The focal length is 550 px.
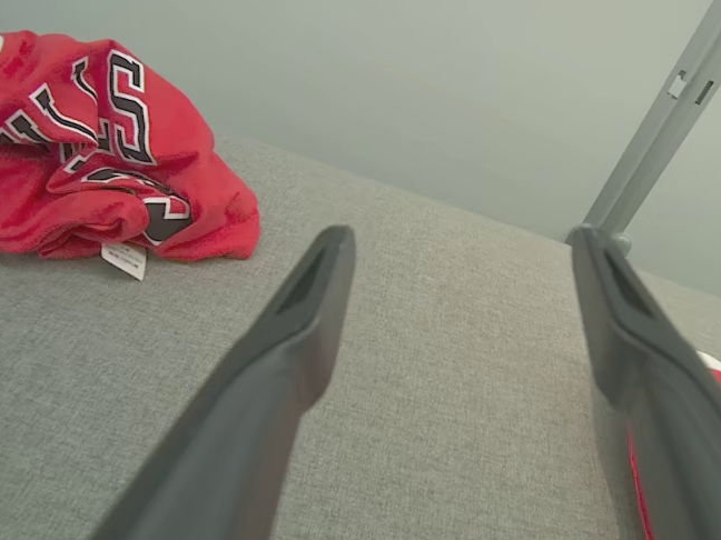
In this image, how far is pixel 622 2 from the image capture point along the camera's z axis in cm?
55.9

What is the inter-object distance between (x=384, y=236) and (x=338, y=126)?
371mm

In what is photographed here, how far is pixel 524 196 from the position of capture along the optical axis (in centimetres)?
73.3

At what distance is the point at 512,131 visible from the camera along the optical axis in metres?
0.678

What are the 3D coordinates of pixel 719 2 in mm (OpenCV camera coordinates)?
(407, -305, 538)

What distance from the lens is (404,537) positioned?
234mm

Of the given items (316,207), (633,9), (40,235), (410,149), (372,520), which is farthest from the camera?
(410,149)

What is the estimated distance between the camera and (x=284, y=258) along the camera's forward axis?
338 mm

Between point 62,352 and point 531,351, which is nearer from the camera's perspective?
point 62,352

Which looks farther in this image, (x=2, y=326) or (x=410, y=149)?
(x=410, y=149)

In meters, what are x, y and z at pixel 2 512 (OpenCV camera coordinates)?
(-0.125, 0.085, 0.214)

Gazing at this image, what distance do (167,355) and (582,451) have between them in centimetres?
21.3

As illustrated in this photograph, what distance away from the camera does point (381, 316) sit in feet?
1.052

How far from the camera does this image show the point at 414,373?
0.295 meters

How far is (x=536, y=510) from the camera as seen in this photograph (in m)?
0.253

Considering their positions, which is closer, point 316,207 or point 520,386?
point 520,386

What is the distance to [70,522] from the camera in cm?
21.6

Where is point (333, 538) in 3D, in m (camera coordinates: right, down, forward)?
(-0.010, 0.107, 0.229)

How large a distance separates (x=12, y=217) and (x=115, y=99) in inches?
3.04

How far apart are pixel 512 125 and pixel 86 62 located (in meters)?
0.513

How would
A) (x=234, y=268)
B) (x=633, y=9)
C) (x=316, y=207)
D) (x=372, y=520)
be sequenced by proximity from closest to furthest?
(x=372, y=520)
(x=234, y=268)
(x=316, y=207)
(x=633, y=9)

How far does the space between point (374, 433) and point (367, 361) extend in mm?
42

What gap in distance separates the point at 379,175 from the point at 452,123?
125 millimetres
